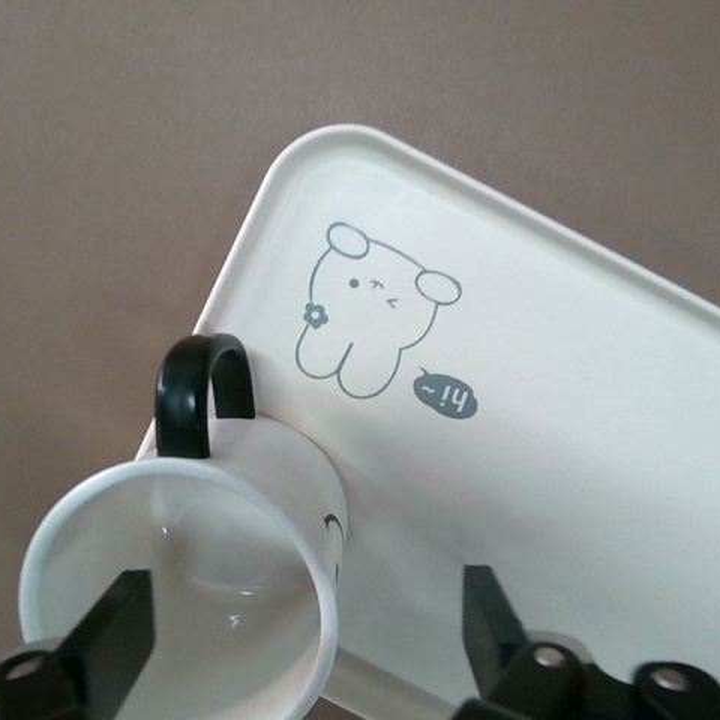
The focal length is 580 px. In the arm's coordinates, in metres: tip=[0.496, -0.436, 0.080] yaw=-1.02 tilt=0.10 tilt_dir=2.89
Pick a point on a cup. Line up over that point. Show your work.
Cup: pixel (237, 524)
Going straight down, the gripper lands at: (320, 548)
Gap right in the image ≈ -0.042 m
Gap up in the image ≈ -0.017 m, after correcting for the viewing angle (in raw pixels, the point is above the landing spot)
Image right, in the arm's axes = (cos(yaw), sin(yaw)) = (cos(-1.02), sin(-1.02)) = (0.523, -0.852)
Image up, in the arm's axes = (-sin(yaw), cos(yaw)) = (0.852, 0.523)
Move = gap right × image right + gap up × image up = -0.042 × (0.523, -0.852) + (-0.017) × (0.852, 0.523) = (-0.036, 0.027) m
Target = tip + move = (0.496, -0.436) + (-0.036, 0.027) = (0.460, -0.409) m
Distance to move = √((-0.036)² + 0.027²) = 0.045 m
Already lined up (within 0.02 m)? 0.045 ≥ 0.02, so no
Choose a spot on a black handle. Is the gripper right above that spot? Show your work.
Black handle: pixel (200, 359)
Going straight down, the gripper lands at: (320, 548)
Gap right in the image ≈ -0.036 m
Gap up in the image ≈ 0.061 m
Image right, in the arm's axes = (cos(yaw), sin(yaw)) = (cos(-1.02), sin(-1.02)) = (0.523, -0.852)
Image up, in the arm's axes = (-sin(yaw), cos(yaw)) = (0.852, 0.523)
Move = gap right × image right + gap up × image up = -0.036 × (0.523, -0.852) + 0.061 × (0.852, 0.523) = (0.033, 0.063) m
Target = tip + move = (0.496, -0.436) + (0.033, 0.063) = (0.529, -0.373) m
Distance to move = √(0.033² + 0.063²) = 0.071 m
Lined up (within 0.02 m)? 0.071 ≥ 0.02, so no
